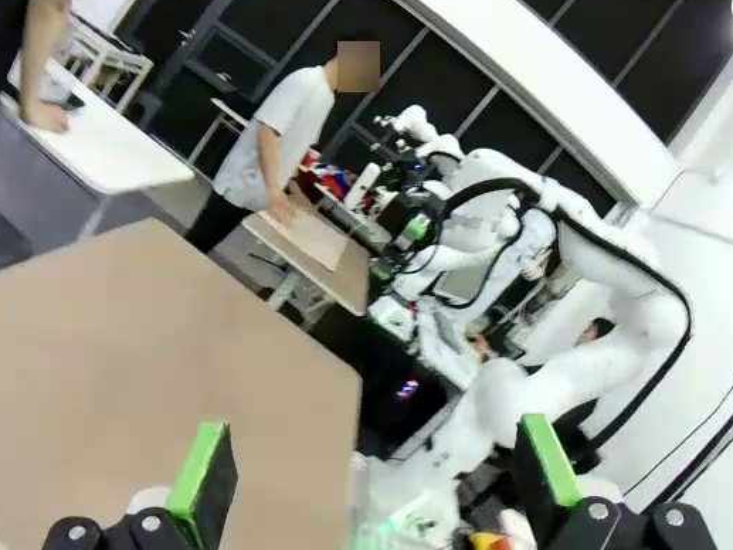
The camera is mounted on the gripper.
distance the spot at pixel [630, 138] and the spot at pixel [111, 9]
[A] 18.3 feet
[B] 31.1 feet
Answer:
A
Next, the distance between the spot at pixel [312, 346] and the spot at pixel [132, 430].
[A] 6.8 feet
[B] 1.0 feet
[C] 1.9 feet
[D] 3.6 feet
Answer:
C
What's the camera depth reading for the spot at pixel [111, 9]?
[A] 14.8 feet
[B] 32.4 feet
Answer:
A
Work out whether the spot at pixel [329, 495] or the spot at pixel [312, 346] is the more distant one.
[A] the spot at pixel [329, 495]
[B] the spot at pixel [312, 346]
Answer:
B
